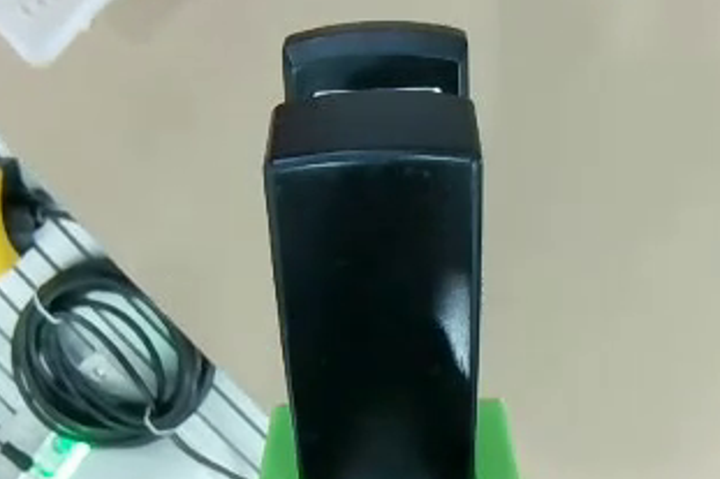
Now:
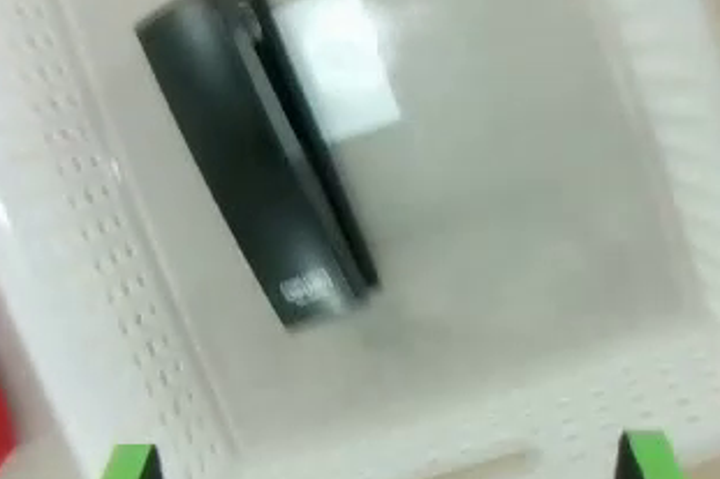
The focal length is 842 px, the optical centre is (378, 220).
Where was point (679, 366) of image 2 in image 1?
out of view
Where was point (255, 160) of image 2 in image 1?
out of view
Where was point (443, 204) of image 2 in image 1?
out of view
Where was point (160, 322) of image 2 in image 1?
out of view
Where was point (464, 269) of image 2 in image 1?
out of view
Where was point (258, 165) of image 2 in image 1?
out of view
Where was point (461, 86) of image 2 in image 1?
out of view
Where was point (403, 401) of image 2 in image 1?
out of view
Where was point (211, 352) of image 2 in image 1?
out of view
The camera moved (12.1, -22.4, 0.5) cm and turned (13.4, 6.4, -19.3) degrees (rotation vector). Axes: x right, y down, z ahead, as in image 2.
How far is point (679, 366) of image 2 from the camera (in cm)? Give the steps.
Match in image 1: out of view, so can't triangulate
Depth ≈ 26.3 cm
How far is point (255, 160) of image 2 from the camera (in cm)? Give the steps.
Match in image 1: out of view, so can't triangulate
Depth ≈ 25.1 cm
